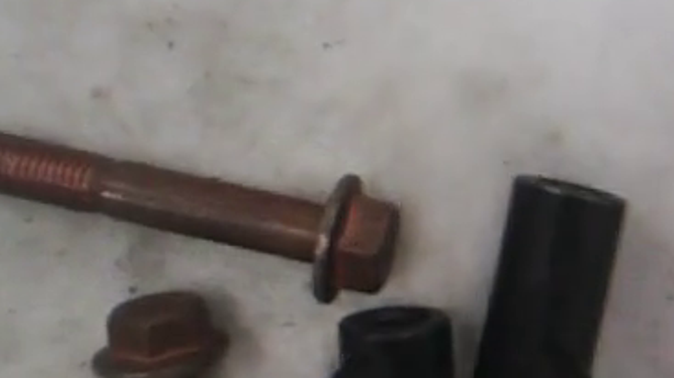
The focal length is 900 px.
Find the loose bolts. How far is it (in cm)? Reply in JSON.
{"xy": [168, 199], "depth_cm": 14.1}
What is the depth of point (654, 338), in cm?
15.0
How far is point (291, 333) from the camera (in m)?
0.151
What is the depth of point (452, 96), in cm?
14.7
